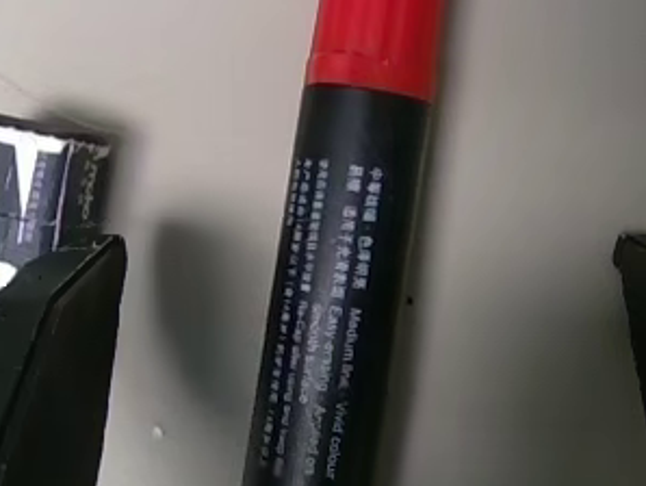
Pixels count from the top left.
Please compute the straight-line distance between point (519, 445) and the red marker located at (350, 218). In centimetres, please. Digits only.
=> 4.1
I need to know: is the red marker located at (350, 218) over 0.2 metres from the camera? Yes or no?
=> no
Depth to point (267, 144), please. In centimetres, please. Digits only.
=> 12.7
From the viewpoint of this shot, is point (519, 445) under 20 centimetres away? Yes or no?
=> yes
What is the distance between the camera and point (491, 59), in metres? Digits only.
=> 0.123
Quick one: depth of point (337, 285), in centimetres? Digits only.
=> 11.6
